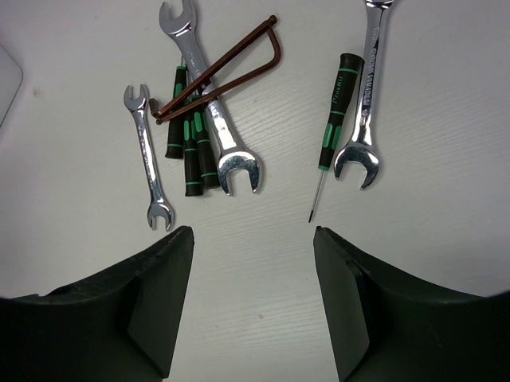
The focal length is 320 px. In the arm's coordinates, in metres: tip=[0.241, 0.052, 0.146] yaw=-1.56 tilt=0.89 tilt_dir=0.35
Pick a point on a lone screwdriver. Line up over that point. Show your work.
Lone screwdriver: pixel (335, 111)
Spot straight below the gripper: (316, 208)
Gap right in the image ≈ 0.019 m
Gap up in the image ≈ 0.083 m
Image right, in the arm's axes = (cos(yaw), sin(yaw)) = (cos(-1.56), sin(-1.56)) = (0.011, -1.000)
Image up, in the arm's axes = (-sin(yaw), cos(yaw)) = (1.000, 0.011)
Move = gap right · image right + gap up · image up = 0.019 · (0.011, -1.000) + 0.083 · (1.000, 0.011) = (0.083, -0.018) m
Goal = tip + move = (0.241, 0.052) + (0.083, -0.018) = (0.324, 0.034) m
Length of the move = √(0.083² + (-0.018)²) = 0.085 m
Lined up already (within 0.02 m)? 0.085 ≥ 0.02, so no
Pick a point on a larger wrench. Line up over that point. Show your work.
Larger wrench: pixel (210, 105)
Spot straight below the gripper: (316, 208)
Gap right in the image ≈ -0.104 m
Gap up in the image ≈ 0.101 m
Image right, in the arm's axes = (cos(yaw), sin(yaw)) = (cos(-1.56), sin(-1.56)) = (0.011, -1.000)
Image up, in the arm's axes = (-sin(yaw), cos(yaw)) = (1.000, 0.011)
Move = gap right · image right + gap up · image up = -0.104 · (0.011, -1.000) + 0.101 · (1.000, 0.011) = (0.100, 0.105) m
Goal = tip + move = (0.241, 0.052) + (0.100, 0.105) = (0.341, 0.157) m
Length of the move = √(0.100² + 0.105²) = 0.145 m
Lined up already (within 0.02 m)? 0.145 ≥ 0.02, so no
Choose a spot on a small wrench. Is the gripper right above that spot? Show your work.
Small wrench: pixel (149, 159)
Spot straight below the gripper: (316, 208)
Gap right in the image ≈ -0.184 m
Gap up in the image ≈ 0.051 m
Image right, in the arm's axes = (cos(yaw), sin(yaw)) = (cos(-1.56), sin(-1.56)) = (0.011, -1.000)
Image up, in the arm's axes = (-sin(yaw), cos(yaw)) = (1.000, 0.011)
Move = gap right · image right + gap up · image up = -0.184 · (0.011, -1.000) + 0.051 · (1.000, 0.011) = (0.049, 0.185) m
Goal = tip + move = (0.241, 0.052) + (0.049, 0.185) = (0.290, 0.237) m
Length of the move = √(0.049² + 0.185²) = 0.191 m
Lined up (within 0.02 m)? 0.191 ≥ 0.02, so no
